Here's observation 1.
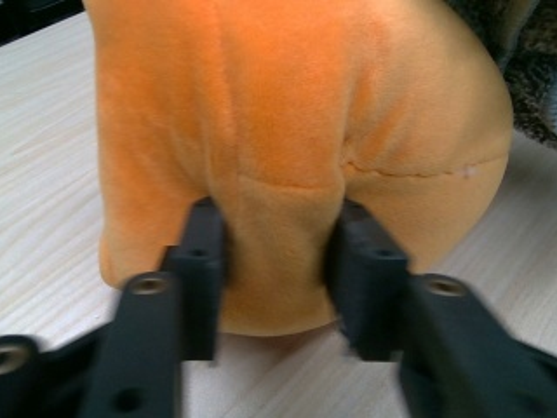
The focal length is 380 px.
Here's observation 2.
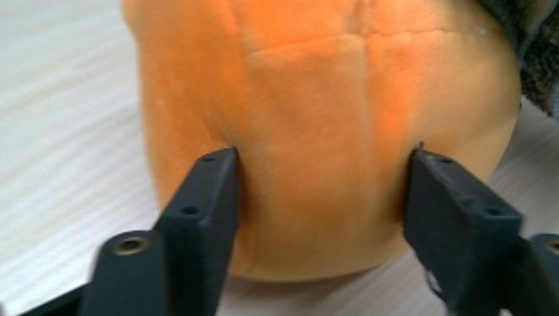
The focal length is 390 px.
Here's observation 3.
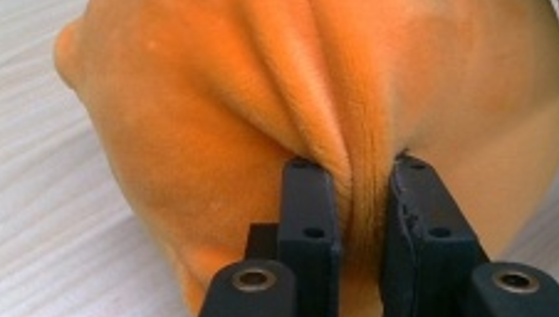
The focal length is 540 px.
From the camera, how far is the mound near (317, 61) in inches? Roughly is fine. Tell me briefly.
Maybe 4 inches.
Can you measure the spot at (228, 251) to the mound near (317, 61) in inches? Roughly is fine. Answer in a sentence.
That's roughly 2 inches.
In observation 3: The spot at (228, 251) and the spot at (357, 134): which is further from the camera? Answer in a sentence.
The spot at (228, 251) sits farther back.
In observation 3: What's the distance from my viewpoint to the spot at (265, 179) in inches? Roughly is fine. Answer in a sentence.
The spot at (265, 179) sits about 4 inches away.
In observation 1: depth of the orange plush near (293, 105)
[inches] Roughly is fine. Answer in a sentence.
I'd estimate 4 inches.
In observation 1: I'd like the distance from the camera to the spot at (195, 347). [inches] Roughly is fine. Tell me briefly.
Roughly 3 inches.
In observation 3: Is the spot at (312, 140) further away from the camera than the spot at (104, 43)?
No
